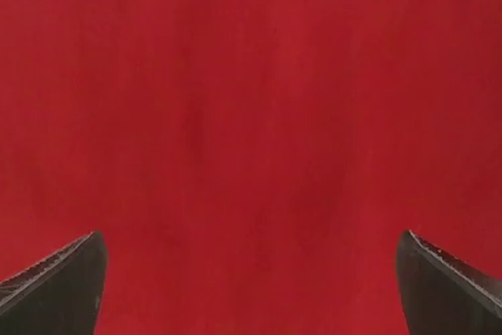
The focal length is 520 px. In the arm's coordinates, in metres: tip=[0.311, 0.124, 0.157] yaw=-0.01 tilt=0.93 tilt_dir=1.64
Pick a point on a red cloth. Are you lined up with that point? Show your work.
Red cloth: at (233, 64)
Spot straight below the gripper: (276, 228)
Error right in the picture ≈ -0.022 m
Error up in the picture ≈ 0.092 m
Picture right, in the arm's axes = (cos(yaw), sin(yaw)) = (cos(-0.01), sin(-0.01)) = (1.000, -0.010)
Picture up, in the arm's axes = (-sin(yaw), cos(yaw)) = (0.010, 1.000)
Move = error right · picture right + error up · picture up = -0.022 · (1.000, -0.010) + 0.092 · (0.010, 1.000) = (-0.021, 0.092) m
Goal = tip + move = (0.311, 0.124) + (-0.021, 0.092) = (0.290, 0.216) m
Length of the move = √((-0.021)² + 0.092²) = 0.094 m
Lined up (within 0.02 m)? 0.094 ≥ 0.02, so no
